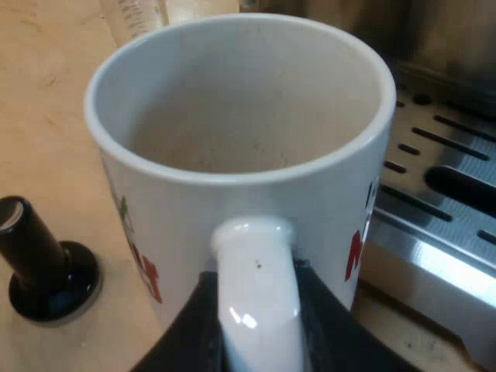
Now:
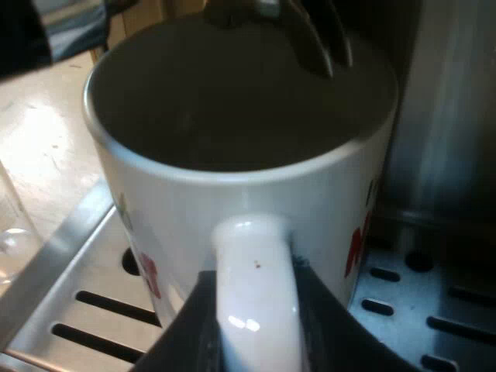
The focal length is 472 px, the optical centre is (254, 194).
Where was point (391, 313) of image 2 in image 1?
hidden
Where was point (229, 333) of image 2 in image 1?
moved
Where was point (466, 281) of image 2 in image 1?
[436, 116]
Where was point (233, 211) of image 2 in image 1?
moved
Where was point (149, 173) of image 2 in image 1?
moved
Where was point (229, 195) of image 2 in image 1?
moved
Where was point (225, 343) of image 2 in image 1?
moved
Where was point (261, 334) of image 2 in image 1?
moved
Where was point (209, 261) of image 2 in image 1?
moved
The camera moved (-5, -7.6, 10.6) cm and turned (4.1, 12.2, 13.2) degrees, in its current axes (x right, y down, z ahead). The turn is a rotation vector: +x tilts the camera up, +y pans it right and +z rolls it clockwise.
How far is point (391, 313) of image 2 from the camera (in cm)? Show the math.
Match in image 1: hidden, so can't triangulate
Depth by eye ≈ 18.3 cm
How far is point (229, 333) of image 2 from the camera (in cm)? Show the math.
Match in image 1: it moved, so can't triangulate
Depth by eye ≈ 8.4 cm
